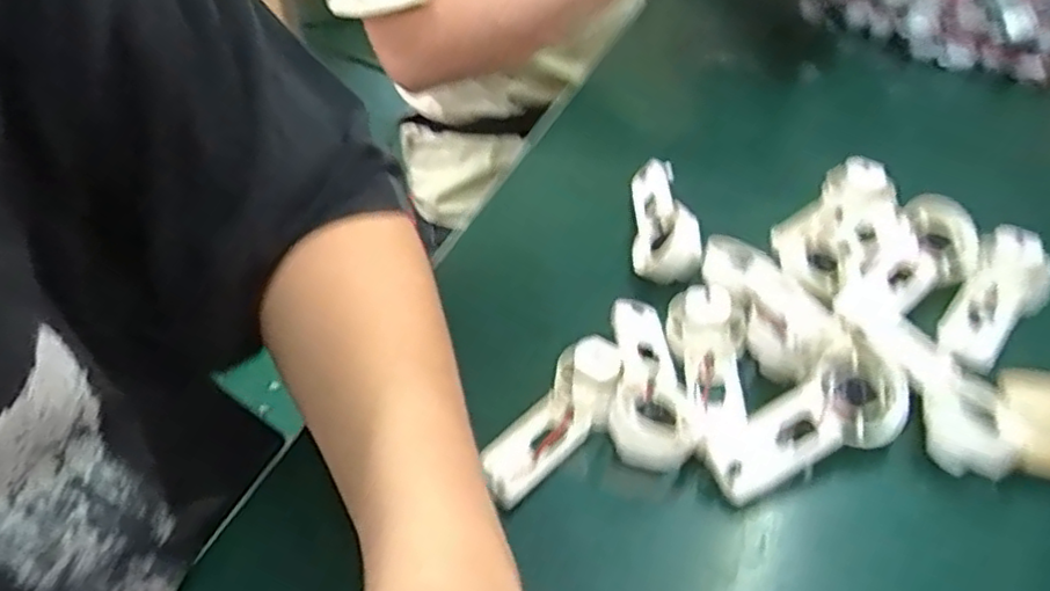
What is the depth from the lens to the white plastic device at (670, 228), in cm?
43.3
